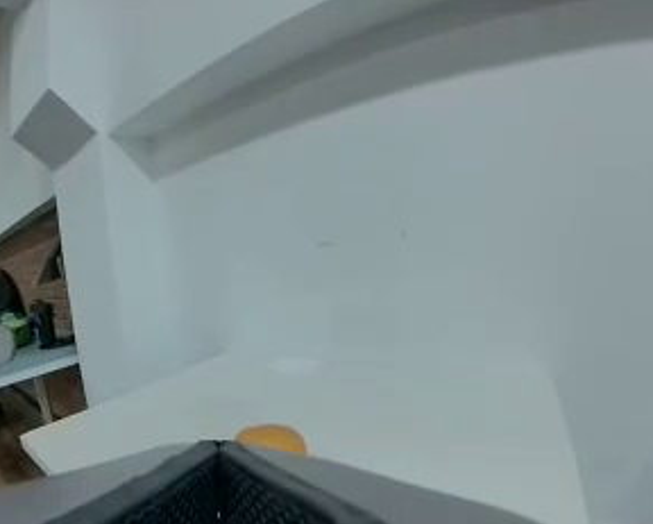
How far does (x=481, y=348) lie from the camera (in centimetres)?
67.4

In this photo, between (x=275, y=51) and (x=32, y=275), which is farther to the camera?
(x=32, y=275)

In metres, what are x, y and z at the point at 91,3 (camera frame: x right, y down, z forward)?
(-0.734, -0.913, 0.826)

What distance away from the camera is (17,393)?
2.25 m

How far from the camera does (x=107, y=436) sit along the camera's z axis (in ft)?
1.54

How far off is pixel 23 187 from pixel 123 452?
5.726 feet

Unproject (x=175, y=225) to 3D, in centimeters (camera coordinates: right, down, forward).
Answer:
(-46.9, -11.9, 100.4)

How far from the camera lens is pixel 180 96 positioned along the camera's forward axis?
0.79 m

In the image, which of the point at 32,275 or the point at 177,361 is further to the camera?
the point at 32,275

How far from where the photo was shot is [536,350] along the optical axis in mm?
631

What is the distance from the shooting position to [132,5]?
2.539 ft

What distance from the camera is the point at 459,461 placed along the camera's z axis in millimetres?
416

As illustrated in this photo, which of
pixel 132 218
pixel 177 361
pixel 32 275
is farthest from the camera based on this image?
pixel 32 275

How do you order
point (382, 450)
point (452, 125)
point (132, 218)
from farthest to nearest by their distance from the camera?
point (132, 218) > point (452, 125) > point (382, 450)

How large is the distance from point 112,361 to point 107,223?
0.46 meters

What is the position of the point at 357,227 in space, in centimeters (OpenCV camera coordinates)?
(6.7, -7.3, 75.8)

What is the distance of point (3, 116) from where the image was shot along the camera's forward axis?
147.3 cm

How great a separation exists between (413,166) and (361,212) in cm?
14.2

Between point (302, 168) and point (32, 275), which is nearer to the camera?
point (302, 168)

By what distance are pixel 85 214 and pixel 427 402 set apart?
1.10 metres

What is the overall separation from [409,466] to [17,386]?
3.64 meters

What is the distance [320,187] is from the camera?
78.2 cm

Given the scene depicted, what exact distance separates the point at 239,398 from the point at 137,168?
31.49 inches
